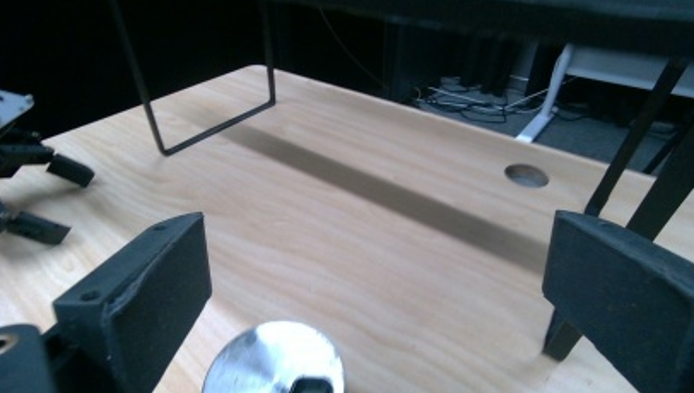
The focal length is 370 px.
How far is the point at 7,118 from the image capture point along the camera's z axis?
1.009 ft

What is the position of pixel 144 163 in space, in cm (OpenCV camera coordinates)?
(-24.1, -4.0, 43.6)

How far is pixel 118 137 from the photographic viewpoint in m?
0.485

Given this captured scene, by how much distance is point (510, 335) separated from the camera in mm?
263

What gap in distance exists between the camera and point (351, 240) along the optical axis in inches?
13.33

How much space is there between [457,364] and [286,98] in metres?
0.470

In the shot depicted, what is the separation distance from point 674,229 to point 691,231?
0.56 inches

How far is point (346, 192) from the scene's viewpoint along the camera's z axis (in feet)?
1.293

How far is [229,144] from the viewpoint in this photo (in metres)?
0.472

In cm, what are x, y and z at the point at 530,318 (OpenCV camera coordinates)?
(13.5, 9.0, 27.4)

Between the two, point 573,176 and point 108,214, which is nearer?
point 108,214

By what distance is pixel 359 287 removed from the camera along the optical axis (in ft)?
0.966

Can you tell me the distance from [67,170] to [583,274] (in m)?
0.455

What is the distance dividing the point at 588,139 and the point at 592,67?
0.333 meters

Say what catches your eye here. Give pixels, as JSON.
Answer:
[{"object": "steel-lidded jar", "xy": [274, 369]}]

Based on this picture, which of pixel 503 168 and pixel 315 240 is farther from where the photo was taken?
pixel 503 168

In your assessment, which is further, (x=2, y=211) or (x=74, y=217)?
(x=74, y=217)

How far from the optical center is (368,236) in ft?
1.120
